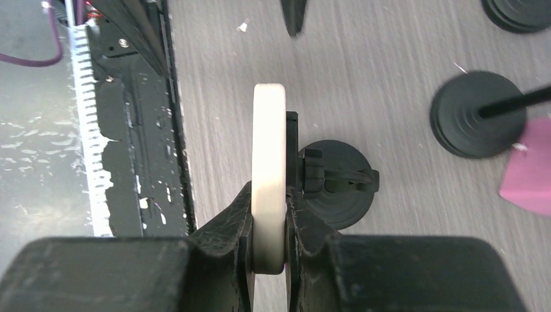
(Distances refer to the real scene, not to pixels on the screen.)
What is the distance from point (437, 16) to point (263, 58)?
23.7cm

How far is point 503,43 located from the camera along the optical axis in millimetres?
362

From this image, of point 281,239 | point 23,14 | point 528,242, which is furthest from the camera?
point 23,14

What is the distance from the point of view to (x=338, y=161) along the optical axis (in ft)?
1.147

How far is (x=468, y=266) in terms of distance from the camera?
0.105ft

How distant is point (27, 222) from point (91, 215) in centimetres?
9.1

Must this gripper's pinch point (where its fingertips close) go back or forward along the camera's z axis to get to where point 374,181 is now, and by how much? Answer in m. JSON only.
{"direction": "forward", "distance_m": 0.069}

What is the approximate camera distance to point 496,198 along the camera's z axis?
0.351m

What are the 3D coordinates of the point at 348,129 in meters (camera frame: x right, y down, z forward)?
(0.093, -0.036, 0.367)

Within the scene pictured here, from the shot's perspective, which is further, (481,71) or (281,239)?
(481,71)

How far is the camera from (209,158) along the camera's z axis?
375 mm

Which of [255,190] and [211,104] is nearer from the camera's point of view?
[255,190]

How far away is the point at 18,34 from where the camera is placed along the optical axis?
395mm

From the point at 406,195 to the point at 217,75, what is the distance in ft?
0.966

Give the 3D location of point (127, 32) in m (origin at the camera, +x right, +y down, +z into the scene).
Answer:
(-0.069, -0.057, 0.128)

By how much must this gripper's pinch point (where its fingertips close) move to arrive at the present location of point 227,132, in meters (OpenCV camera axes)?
(-0.063, -0.050, 0.226)

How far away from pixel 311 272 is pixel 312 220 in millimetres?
44

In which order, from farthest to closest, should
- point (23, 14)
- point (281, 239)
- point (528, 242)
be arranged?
1. point (23, 14)
2. point (528, 242)
3. point (281, 239)

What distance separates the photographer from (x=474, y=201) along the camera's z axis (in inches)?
13.88

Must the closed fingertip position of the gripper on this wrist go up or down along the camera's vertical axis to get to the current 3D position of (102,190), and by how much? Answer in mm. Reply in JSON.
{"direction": "down", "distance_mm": 28}

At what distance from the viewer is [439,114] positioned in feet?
1.136

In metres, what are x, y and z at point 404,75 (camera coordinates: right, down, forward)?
(0.167, -0.107, 0.366)

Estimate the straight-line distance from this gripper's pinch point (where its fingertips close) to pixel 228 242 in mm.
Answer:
78

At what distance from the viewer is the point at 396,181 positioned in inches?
14.15

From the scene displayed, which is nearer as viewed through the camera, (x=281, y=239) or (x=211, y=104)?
(x=281, y=239)

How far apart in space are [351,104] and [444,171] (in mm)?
146

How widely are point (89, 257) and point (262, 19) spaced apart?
1.320 feet
